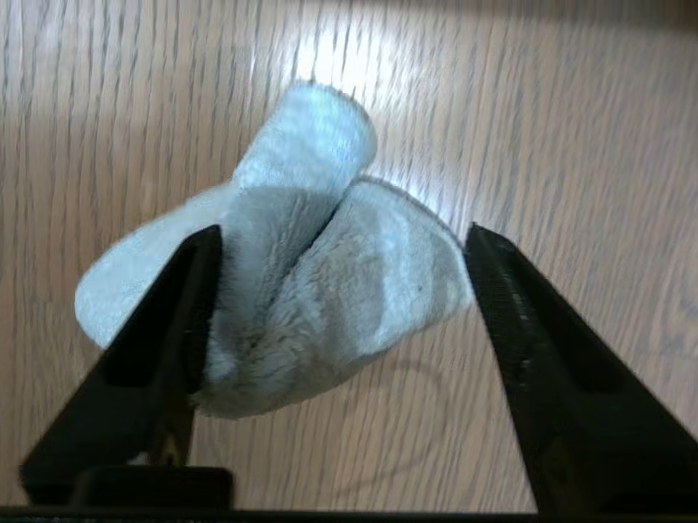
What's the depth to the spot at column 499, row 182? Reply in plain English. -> The depth is 29.6 cm.
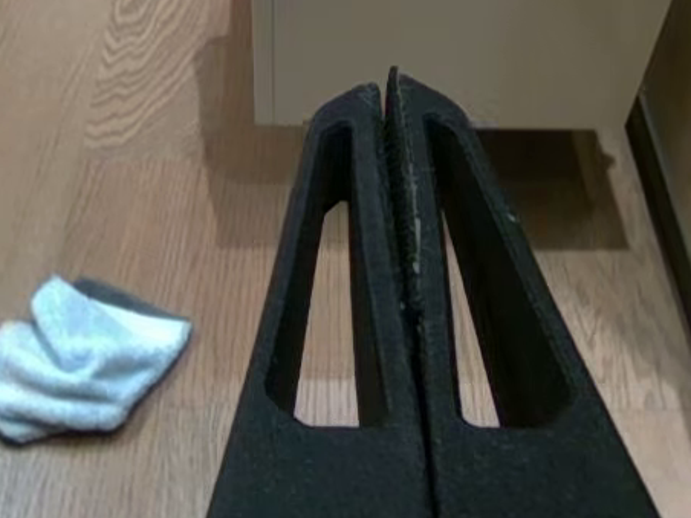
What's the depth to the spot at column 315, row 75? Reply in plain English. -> The depth is 92.9 cm.
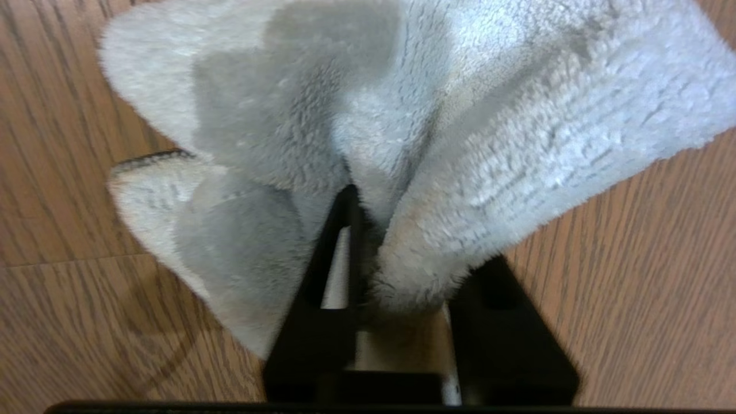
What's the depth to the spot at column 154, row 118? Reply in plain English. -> The depth is 11.9 cm.
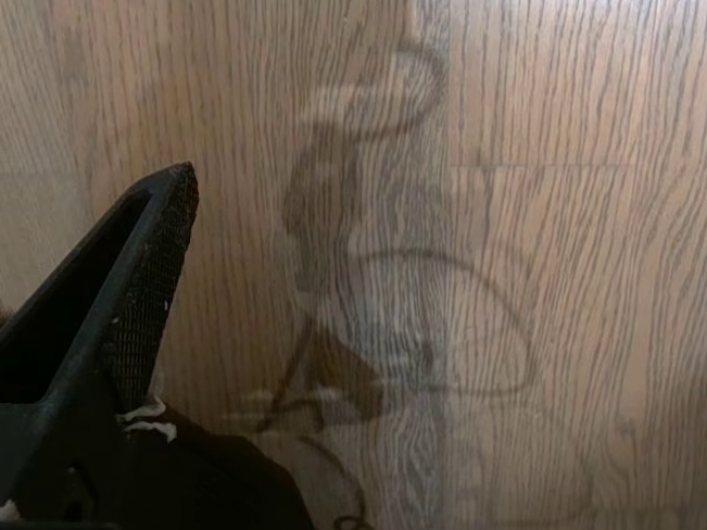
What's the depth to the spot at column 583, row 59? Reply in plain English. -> The depth is 42.1 cm.
